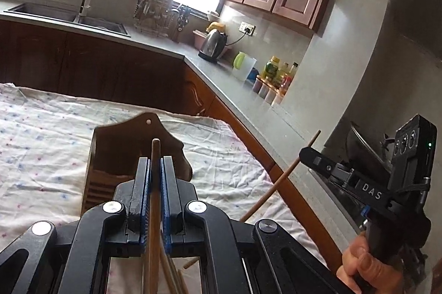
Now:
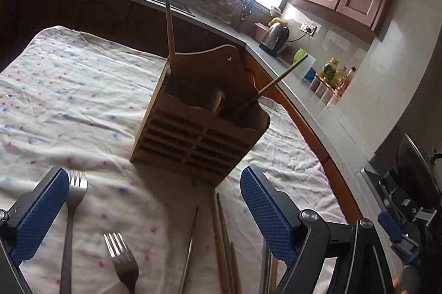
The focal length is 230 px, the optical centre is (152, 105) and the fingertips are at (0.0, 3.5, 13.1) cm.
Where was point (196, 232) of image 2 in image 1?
[145, 268]
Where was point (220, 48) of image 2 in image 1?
[140, 115]
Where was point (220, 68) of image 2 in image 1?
[142, 129]
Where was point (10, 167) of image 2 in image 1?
out of view
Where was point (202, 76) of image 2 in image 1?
[126, 140]
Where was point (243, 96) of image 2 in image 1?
[167, 149]
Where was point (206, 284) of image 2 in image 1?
out of view
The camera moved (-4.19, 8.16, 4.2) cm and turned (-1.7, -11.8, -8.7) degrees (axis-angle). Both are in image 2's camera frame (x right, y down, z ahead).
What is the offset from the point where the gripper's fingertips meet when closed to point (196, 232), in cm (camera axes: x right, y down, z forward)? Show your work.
In image 1: (145, 268)
Lens distortion: too large to triangulate
Depth ≈ 25.2 cm
Right of the camera ≈ 5.5 cm
Down from the camera ≈ 15.9 cm
From the fingertips = (right, down, depth) - fingertips = (5.5, 15.9, 25.2) - (0.0, 3.5, 13.1) = (5.5, 12.4, 12.1) cm
Would closing now pinch that exact spot? no
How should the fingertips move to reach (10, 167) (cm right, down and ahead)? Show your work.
In image 1: out of view, so can't triangulate
Depth ≈ 22.7 cm
Right of the camera ≈ -16.7 cm
Down from the camera ≈ 7.3 cm
From the fingertips = (right, down, depth) - fingertips = (-16.7, 7.3, 22.7) - (0.0, 3.5, 13.1) = (-16.7, 3.8, 9.6) cm
Would closing now pinch that exact spot? no
